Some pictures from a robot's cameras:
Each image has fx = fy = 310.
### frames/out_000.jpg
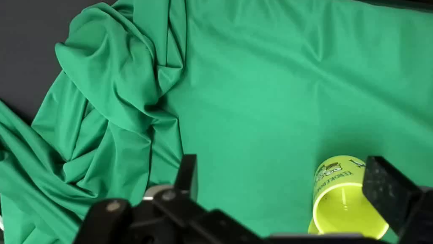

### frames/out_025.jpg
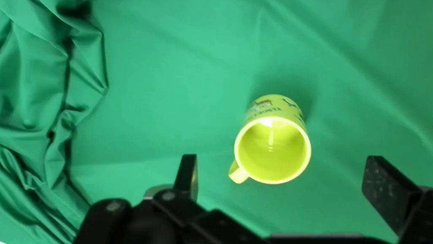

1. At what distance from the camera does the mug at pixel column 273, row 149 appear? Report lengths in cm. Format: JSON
{"answer_cm": 43}
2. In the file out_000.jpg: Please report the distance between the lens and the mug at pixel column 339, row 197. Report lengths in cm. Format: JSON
{"answer_cm": 45}
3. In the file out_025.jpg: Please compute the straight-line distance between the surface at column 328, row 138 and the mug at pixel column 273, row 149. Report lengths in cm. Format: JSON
{"answer_cm": 8}
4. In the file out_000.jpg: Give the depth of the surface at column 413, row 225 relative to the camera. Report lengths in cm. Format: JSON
{"answer_cm": 9}
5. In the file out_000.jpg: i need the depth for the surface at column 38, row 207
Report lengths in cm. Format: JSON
{"answer_cm": 64}
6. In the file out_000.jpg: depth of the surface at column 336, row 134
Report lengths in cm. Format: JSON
{"answer_cm": 43}
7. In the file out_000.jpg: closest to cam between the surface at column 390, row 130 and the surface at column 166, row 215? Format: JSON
{"answer": "surface at column 166, row 215"}
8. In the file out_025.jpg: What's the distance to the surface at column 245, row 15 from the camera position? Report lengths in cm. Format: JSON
{"answer_cm": 39}
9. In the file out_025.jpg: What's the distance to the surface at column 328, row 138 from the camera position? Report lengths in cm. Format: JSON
{"answer_cm": 43}
